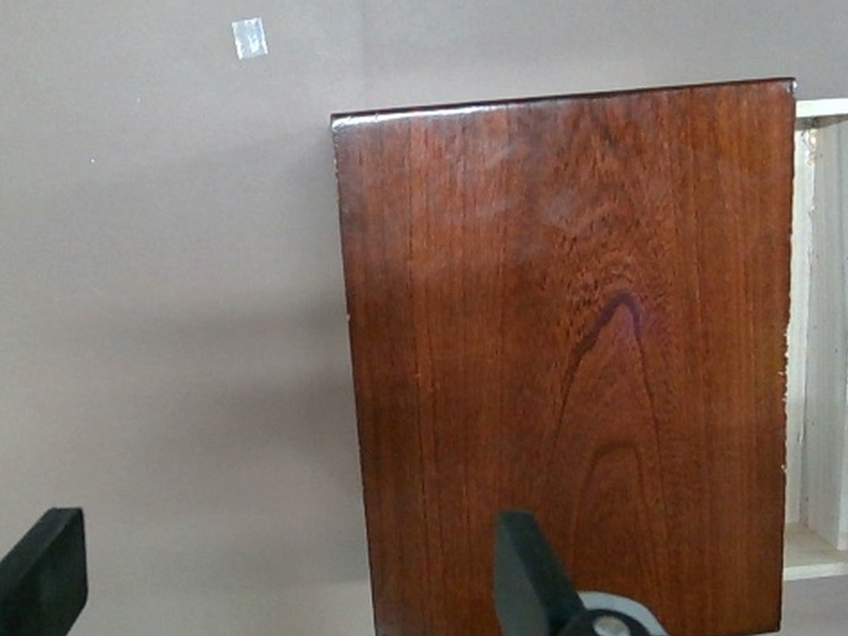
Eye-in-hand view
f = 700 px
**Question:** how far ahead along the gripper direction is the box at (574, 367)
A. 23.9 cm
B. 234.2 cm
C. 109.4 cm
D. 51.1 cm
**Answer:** A

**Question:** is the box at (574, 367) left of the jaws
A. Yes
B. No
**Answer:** B

